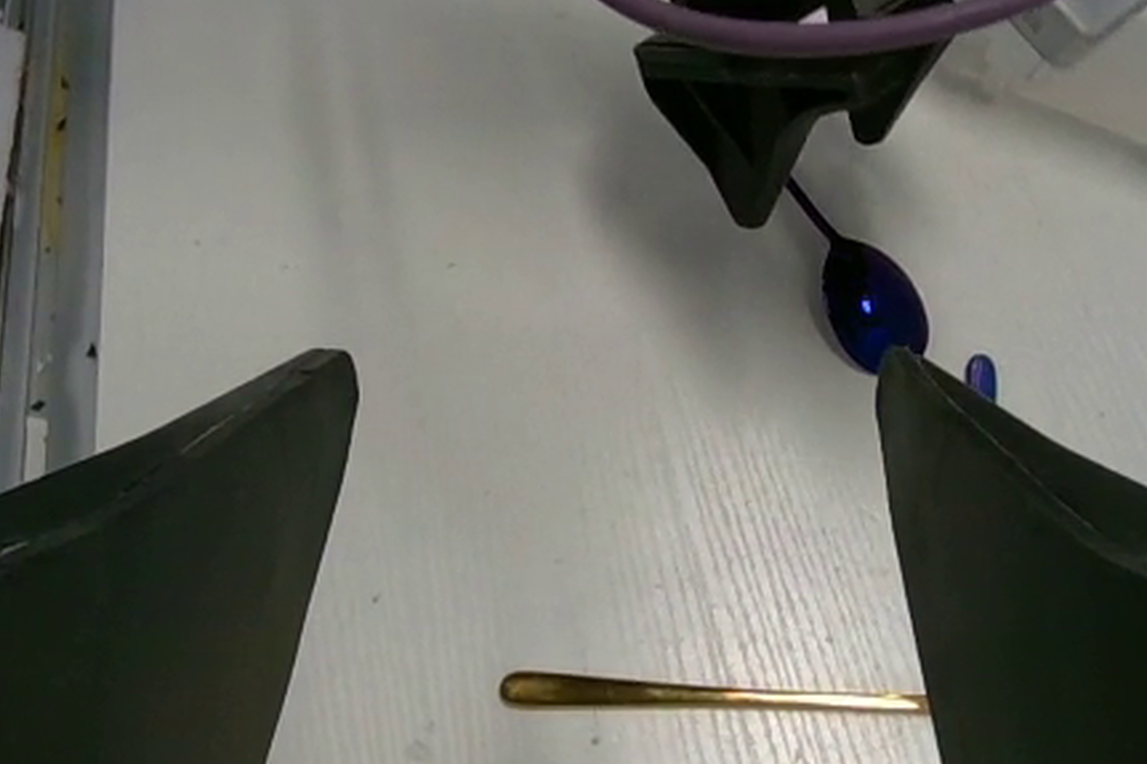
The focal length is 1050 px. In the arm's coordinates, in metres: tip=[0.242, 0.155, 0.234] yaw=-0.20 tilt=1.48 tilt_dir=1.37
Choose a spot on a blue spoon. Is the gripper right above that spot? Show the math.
Blue spoon: pixel (874, 307)
Spot straight below the gripper: (585, 696)
Offset right in the picture ≈ 0.104 m
Offset up in the picture ≈ 0.141 m
Picture right, in the arm's axes = (cos(yaw), sin(yaw)) = (cos(-0.20), sin(-0.20)) = (0.980, -0.199)
Picture up, in the arm's axes = (-sin(yaw), cos(yaw)) = (0.199, 0.980)
Move = offset right * picture right + offset up * picture up = 0.104 * (0.980, -0.199) + 0.141 * (0.199, 0.980) = (0.130, 0.117) m
Target = tip + move = (0.242, 0.155) + (0.130, 0.117) = (0.372, 0.272) m
Length of the move = sqrt(0.130^2 + 0.117^2) = 0.175 m
Lined up (within 0.02 m)? 0.175 >= 0.02, so no
